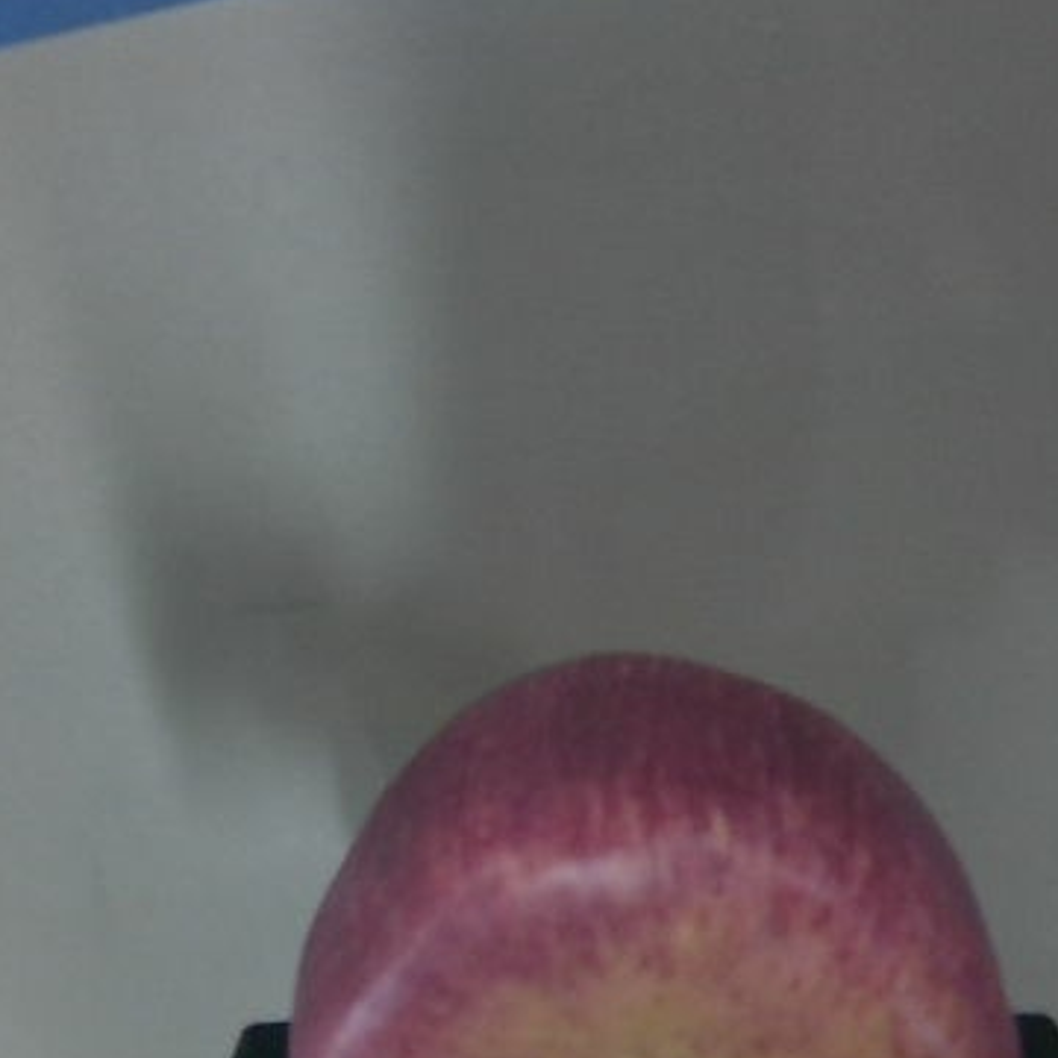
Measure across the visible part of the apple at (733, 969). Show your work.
Real size ≈ 6.7 cm
Endpoints: (301, 969), (997, 969)
Apparent size = 997 - 301 = 696 px
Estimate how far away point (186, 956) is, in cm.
20.0
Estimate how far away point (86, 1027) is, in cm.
20.2
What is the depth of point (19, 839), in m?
0.20
